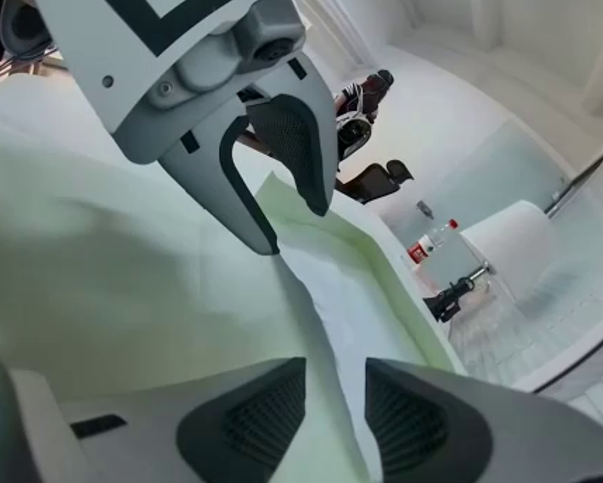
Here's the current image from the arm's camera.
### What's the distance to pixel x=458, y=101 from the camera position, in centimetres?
154.9 centimetres

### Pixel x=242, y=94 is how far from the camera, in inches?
4.2 inches

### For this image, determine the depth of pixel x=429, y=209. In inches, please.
64.5 inches

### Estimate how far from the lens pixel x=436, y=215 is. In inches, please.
63.4 inches

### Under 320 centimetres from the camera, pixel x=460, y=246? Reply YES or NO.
YES

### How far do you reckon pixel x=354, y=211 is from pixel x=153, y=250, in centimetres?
63.2 centimetres

